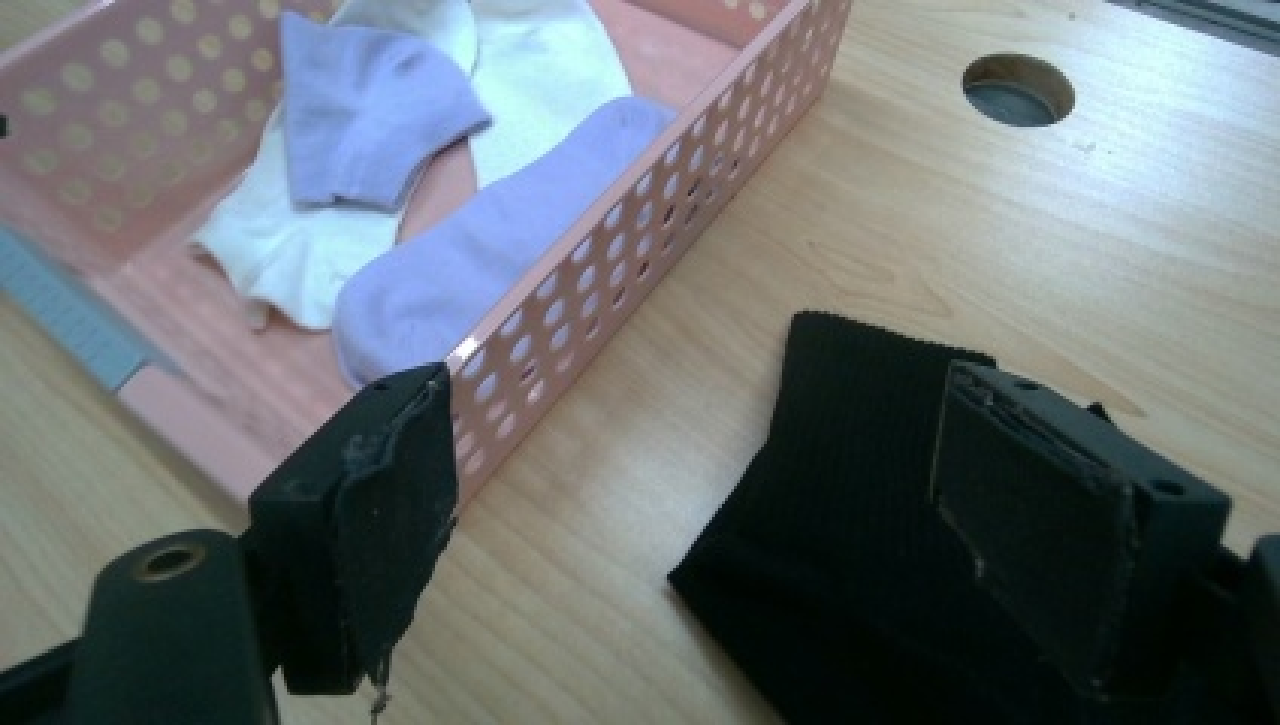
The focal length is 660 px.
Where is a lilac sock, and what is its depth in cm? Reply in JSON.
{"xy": [378, 98], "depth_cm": 29.4}
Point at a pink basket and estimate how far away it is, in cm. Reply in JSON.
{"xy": [140, 92], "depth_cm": 25.2}
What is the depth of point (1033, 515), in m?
0.075
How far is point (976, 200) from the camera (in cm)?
27.6
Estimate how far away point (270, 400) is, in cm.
24.7
